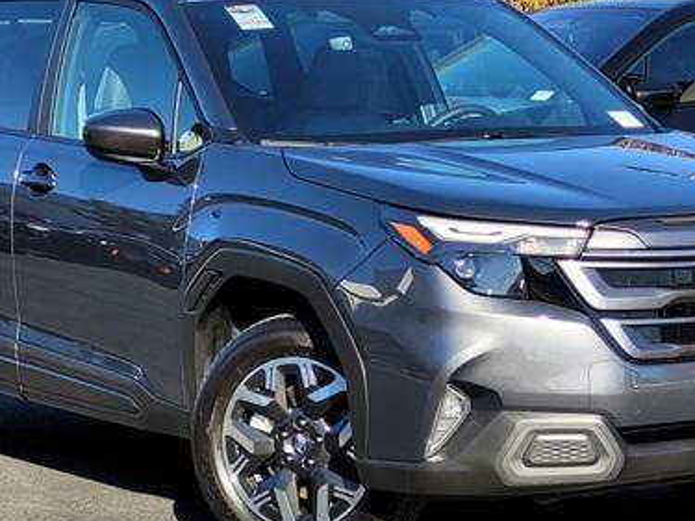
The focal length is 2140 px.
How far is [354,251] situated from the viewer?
5.96 m

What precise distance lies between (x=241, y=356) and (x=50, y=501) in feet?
4.63

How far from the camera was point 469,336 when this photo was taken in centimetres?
570

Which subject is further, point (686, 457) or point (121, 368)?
point (121, 368)

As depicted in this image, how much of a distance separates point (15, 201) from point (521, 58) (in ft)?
6.06

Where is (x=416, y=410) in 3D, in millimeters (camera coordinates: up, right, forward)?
(-406, 186, 5781)

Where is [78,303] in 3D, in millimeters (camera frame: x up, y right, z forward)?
(-142, -895, 7137)

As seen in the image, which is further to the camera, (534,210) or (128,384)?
(128,384)

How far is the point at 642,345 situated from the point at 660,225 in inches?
13.4

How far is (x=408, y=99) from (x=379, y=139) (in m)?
0.38

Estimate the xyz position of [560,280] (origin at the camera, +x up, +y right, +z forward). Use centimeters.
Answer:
(-5, 57, 575)

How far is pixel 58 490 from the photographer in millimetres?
7597

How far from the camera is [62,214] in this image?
23.5 feet

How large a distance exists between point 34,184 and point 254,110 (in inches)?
38.3

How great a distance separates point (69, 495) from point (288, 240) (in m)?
1.76

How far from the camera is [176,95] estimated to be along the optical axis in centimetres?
696

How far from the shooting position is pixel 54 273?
7.24 meters

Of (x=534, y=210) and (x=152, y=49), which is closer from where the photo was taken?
(x=534, y=210)

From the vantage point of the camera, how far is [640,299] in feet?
18.9

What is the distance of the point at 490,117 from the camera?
23.2 feet

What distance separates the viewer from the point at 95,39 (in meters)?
7.51
